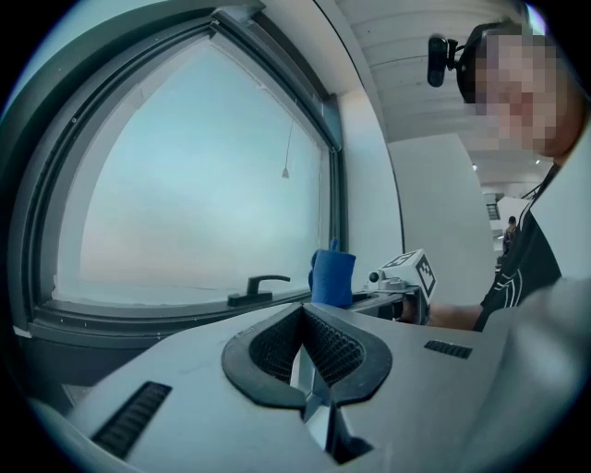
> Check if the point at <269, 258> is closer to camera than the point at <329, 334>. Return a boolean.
False
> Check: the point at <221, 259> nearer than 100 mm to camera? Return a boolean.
False
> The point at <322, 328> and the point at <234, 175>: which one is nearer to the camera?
The point at <322, 328>.
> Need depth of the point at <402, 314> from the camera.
139 mm.
